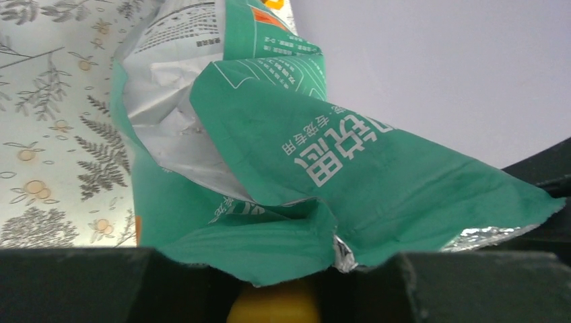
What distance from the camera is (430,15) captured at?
0.540 meters

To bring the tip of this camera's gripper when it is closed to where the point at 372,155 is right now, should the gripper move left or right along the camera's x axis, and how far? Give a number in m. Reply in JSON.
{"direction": "right", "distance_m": 0.030}

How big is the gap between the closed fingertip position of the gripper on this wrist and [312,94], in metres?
0.061

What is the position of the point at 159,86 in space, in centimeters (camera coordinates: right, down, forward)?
(-7.0, -4.3, 15.9)

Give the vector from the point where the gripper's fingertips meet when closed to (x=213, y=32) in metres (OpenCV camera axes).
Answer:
(-0.043, -0.100, 0.028)

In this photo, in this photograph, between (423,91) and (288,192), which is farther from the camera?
(423,91)

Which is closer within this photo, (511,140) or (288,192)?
(288,192)

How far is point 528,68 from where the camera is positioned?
522mm

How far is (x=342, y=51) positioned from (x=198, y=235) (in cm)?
62.6

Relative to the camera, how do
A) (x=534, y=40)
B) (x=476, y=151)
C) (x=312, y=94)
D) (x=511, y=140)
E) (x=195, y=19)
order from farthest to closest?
(x=476, y=151) > (x=511, y=140) > (x=534, y=40) > (x=195, y=19) > (x=312, y=94)

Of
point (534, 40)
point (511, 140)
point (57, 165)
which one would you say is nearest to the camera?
point (57, 165)

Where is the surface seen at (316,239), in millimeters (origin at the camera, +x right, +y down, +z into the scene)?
(9, 23, 87)

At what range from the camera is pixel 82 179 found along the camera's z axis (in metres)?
0.243

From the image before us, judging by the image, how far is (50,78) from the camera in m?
0.226

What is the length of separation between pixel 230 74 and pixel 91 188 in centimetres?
19.7

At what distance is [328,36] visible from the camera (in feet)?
2.066

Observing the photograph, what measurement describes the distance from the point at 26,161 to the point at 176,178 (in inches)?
6.38

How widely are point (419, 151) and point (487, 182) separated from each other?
0.023 metres

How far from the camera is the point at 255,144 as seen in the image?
4.47 inches

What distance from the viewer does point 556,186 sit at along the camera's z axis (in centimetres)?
9.5

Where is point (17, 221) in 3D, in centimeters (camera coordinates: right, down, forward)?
(-19.3, 4.1, 20.5)

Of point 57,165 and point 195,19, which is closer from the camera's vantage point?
point 195,19

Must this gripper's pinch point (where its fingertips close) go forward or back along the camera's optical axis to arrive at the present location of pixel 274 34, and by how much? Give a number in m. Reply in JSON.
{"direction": "forward", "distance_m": 0.041}

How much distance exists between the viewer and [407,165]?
0.306ft

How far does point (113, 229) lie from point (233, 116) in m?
0.213

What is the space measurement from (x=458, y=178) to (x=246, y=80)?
0.091 meters

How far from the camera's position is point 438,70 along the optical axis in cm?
58.2
